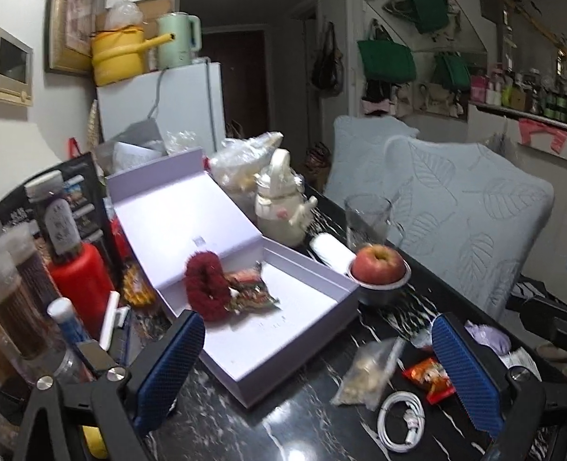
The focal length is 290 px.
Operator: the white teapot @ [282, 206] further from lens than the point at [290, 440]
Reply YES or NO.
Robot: YES.
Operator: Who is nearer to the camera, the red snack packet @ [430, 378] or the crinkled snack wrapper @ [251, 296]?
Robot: The red snack packet.
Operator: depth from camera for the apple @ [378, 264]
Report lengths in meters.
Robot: 0.39 m.
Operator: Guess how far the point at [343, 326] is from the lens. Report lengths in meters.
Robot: 0.39 m.
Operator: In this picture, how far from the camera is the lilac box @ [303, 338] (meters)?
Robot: 0.33 m.
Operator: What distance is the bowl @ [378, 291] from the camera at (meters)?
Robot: 0.38 m.
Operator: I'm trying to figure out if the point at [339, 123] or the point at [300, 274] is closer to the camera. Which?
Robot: The point at [300, 274].
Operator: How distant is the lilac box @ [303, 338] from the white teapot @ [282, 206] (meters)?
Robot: 0.27 m.
